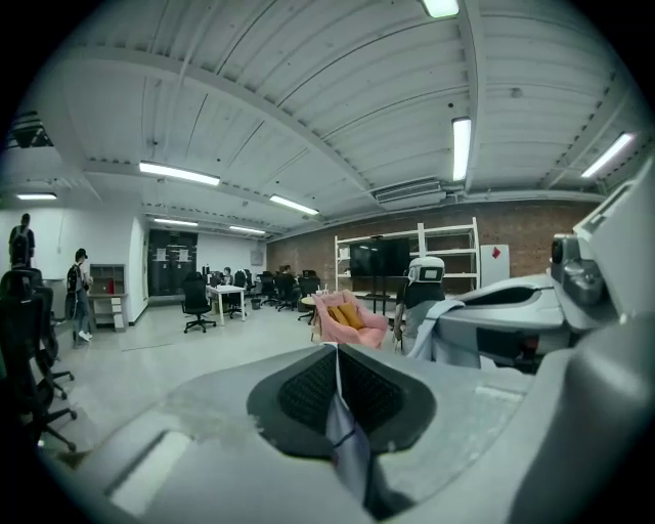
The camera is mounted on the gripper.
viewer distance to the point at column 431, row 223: 292 cm
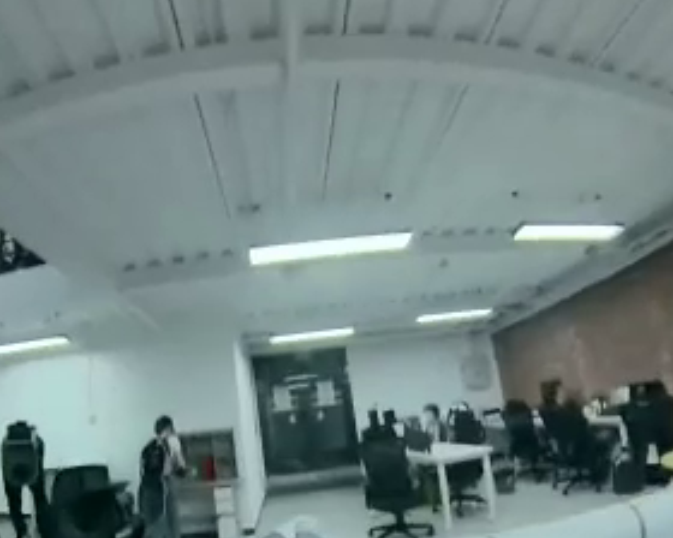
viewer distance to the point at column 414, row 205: 300 cm
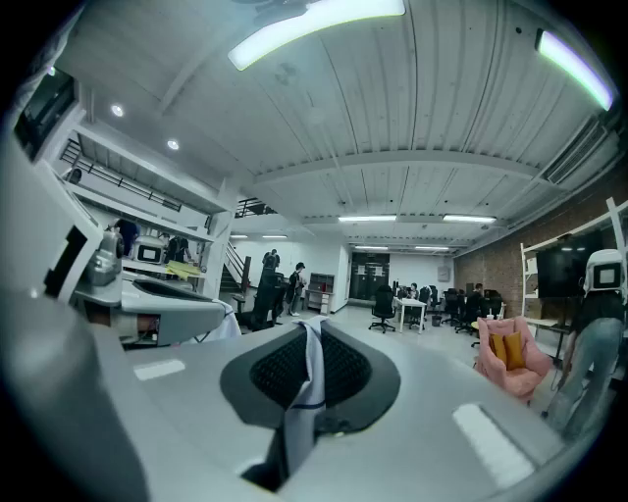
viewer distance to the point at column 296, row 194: 309 cm
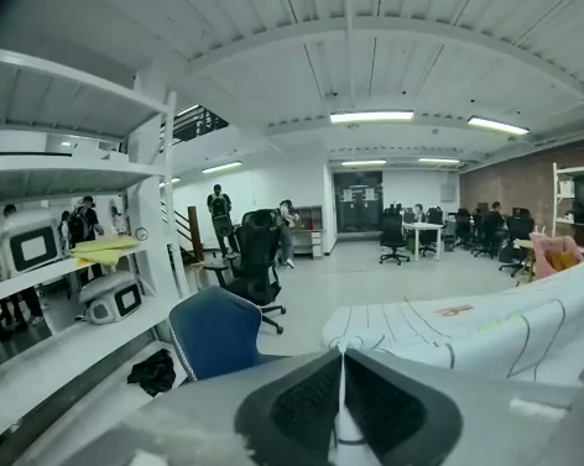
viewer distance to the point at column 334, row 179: 495 cm
